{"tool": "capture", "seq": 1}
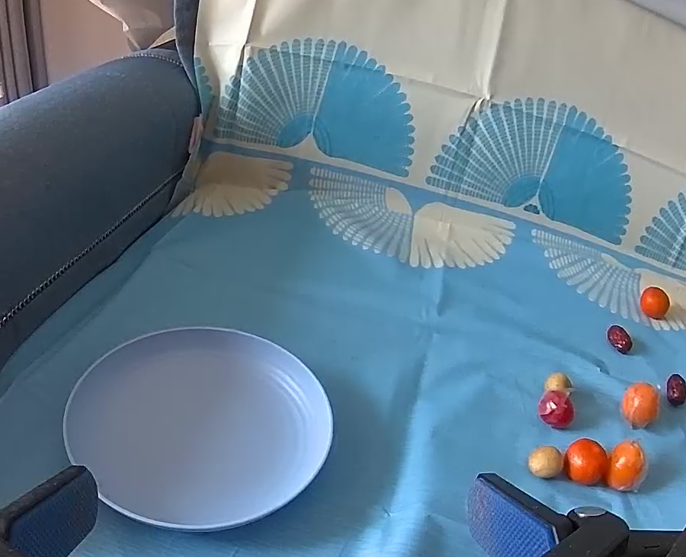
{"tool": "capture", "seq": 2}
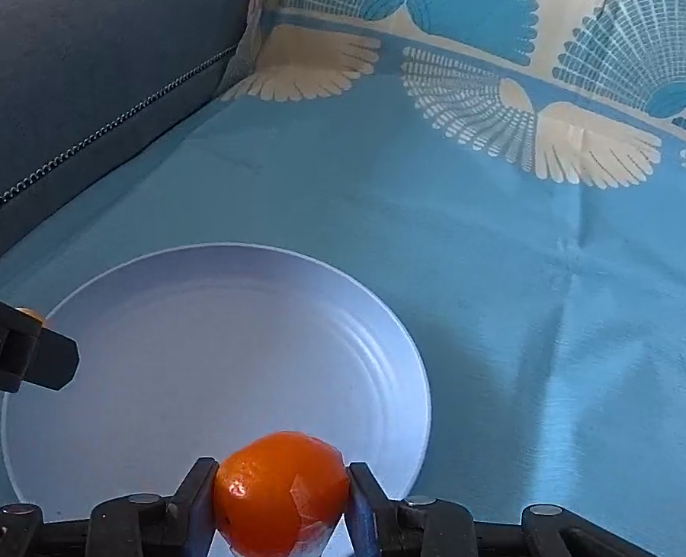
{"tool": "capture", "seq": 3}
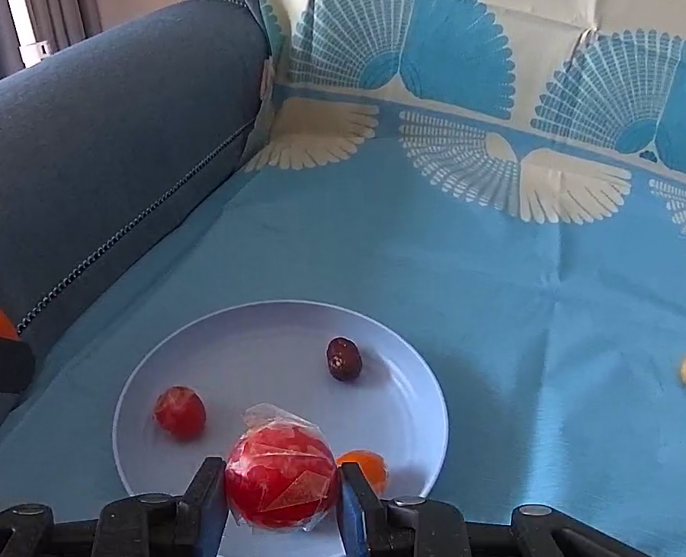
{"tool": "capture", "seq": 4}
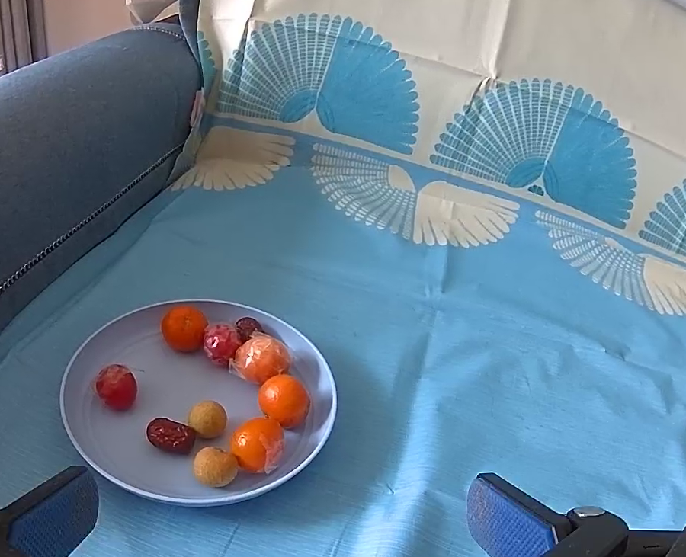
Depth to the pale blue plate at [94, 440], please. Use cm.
~35.6 cm
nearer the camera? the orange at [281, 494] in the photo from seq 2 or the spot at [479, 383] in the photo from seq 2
The orange at [281, 494] in the photo from seq 2
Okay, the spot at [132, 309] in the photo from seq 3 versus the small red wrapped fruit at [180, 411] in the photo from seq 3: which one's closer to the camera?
The small red wrapped fruit at [180, 411] in the photo from seq 3
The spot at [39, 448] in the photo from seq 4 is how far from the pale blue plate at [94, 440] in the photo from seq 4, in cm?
~4.0 cm
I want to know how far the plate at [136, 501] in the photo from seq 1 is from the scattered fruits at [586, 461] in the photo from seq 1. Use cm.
~33.7 cm
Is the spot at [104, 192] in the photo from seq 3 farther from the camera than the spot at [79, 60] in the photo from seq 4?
No
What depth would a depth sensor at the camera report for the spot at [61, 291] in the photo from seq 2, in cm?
~30.2 cm
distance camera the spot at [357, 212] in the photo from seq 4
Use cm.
~66.4 cm
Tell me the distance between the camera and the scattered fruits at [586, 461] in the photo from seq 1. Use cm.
~40.3 cm
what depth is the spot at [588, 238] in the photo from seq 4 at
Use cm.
~69.6 cm
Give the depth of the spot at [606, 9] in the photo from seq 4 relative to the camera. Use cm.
~60.5 cm
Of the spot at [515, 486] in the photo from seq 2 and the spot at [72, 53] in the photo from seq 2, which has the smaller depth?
The spot at [515, 486] in the photo from seq 2
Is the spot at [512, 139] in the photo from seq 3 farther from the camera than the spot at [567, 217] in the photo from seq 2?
Yes
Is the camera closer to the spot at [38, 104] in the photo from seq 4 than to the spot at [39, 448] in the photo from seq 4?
No
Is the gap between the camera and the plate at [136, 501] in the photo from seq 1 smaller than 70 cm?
Yes
